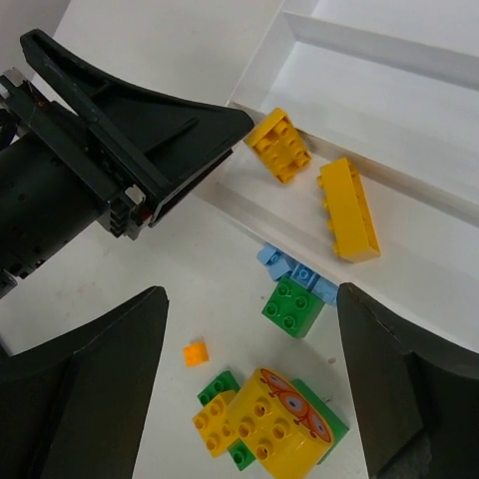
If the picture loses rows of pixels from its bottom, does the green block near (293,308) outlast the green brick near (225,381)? yes
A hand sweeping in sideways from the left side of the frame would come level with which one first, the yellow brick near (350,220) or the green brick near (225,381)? the green brick
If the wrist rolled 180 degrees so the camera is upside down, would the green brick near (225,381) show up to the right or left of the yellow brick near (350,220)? right
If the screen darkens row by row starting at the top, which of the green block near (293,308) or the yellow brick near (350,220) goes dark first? the yellow brick
